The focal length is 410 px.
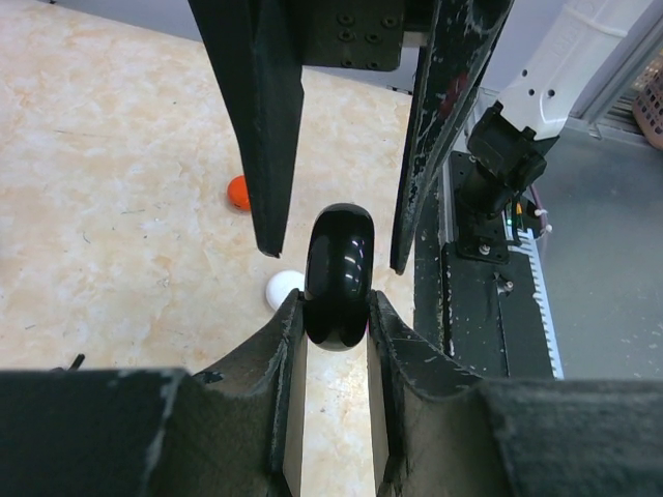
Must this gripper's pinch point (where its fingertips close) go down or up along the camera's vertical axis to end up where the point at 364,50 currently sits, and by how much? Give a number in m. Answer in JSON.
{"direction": "up", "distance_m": 0.092}

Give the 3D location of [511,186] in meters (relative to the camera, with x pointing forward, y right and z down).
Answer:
(0.469, 0.203, -0.072)

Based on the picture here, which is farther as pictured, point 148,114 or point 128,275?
point 148,114

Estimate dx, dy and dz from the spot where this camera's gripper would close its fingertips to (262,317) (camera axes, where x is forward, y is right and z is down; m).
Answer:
(0.262, -0.076, 0.050)

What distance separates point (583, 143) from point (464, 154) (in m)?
0.267

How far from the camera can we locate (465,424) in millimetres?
44

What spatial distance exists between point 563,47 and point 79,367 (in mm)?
526

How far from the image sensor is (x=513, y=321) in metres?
0.460

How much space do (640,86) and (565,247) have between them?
477 mm

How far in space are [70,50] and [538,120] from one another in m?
0.650

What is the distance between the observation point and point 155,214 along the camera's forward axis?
45.7cm

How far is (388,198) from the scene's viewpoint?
0.544 metres

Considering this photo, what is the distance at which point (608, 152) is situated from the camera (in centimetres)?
71.0

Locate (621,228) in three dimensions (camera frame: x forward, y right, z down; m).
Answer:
(0.595, 0.422, -0.031)

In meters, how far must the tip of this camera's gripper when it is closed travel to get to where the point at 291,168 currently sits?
0.052

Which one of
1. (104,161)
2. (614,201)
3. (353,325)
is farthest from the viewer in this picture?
(614,201)

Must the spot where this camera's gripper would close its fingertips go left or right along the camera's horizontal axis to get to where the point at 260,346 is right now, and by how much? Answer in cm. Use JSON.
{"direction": "left", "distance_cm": 1.9}

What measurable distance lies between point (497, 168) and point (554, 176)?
23.8cm

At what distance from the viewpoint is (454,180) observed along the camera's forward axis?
576 millimetres

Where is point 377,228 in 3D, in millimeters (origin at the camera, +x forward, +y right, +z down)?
(511, 51, -26)

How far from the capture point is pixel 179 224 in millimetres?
456

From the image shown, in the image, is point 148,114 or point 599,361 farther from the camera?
point 148,114

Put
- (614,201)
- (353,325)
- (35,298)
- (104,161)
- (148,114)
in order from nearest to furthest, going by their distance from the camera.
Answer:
(353,325)
(35,298)
(104,161)
(148,114)
(614,201)

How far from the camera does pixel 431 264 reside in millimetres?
505

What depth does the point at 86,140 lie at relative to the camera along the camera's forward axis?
0.500m

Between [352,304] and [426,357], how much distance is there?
0.109ft

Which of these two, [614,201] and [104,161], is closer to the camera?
[104,161]
